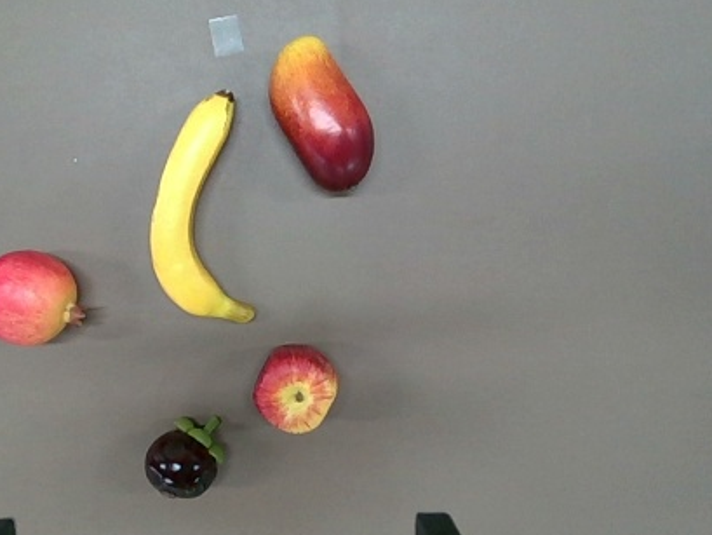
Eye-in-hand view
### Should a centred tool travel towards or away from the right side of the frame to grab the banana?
Away from.

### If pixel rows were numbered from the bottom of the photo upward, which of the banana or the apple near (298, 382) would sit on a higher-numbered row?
The banana.

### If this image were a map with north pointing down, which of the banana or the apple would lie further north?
The apple.

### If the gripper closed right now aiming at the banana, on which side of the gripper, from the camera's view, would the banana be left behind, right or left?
Left.

